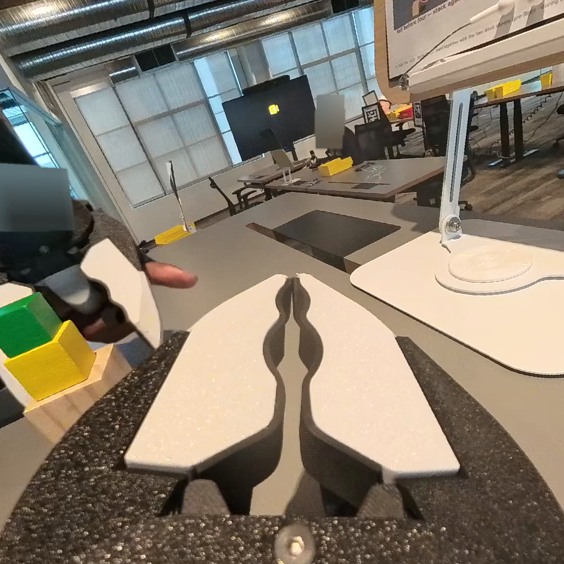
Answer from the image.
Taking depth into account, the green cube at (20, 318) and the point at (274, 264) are 350 mm apart.
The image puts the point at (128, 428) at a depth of 68 mm.
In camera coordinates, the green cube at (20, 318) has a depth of 163 mm.
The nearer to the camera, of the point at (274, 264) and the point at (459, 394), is the point at (459, 394).
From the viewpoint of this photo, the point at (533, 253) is 286 mm away.
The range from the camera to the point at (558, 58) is 221 mm.
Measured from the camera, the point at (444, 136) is 3411 mm away.
